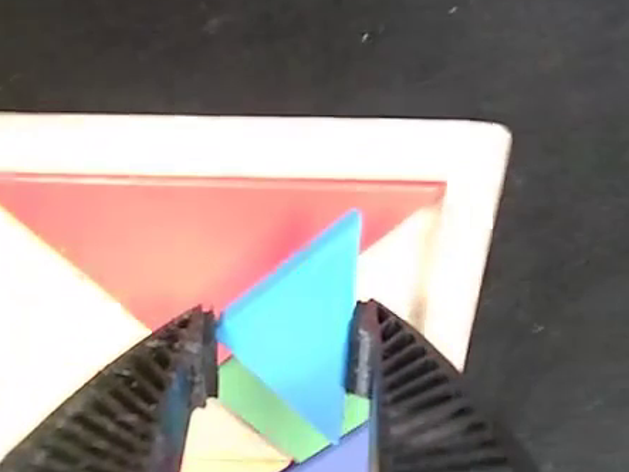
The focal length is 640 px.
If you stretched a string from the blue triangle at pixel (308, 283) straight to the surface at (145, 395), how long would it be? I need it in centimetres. 3.6 cm.
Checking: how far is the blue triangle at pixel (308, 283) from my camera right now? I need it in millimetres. 120 mm.
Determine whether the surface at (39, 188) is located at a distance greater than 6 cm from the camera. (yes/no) Yes.
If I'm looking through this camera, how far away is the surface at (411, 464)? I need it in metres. 0.090 m.
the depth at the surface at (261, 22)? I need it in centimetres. 12.3 cm.
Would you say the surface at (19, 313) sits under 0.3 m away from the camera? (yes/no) Yes.
